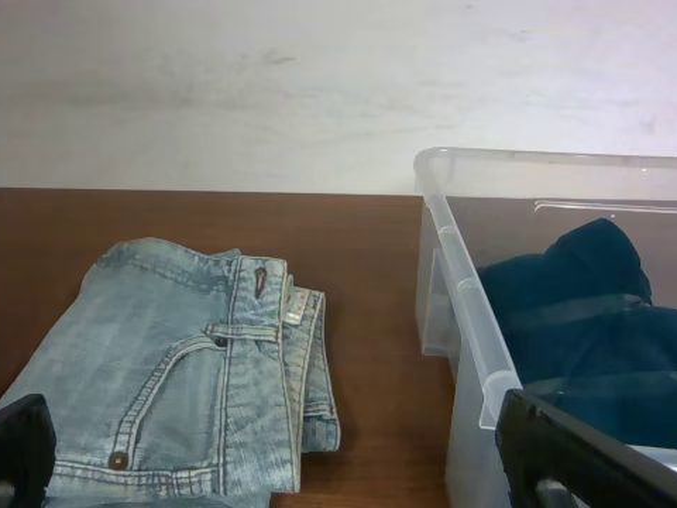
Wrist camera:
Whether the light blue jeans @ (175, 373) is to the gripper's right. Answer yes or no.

no

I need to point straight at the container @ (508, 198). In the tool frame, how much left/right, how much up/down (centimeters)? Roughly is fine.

To center the container @ (508, 198) on the tool axis, the gripper moves 18 cm right and 5 cm down.

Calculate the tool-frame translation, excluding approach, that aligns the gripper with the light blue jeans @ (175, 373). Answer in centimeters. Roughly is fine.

The gripper should go 7 cm left and 13 cm down.

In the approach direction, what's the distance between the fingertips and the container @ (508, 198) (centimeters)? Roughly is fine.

27 cm along the approach axis.

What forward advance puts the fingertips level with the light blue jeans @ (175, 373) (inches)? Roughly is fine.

6 in ahead.

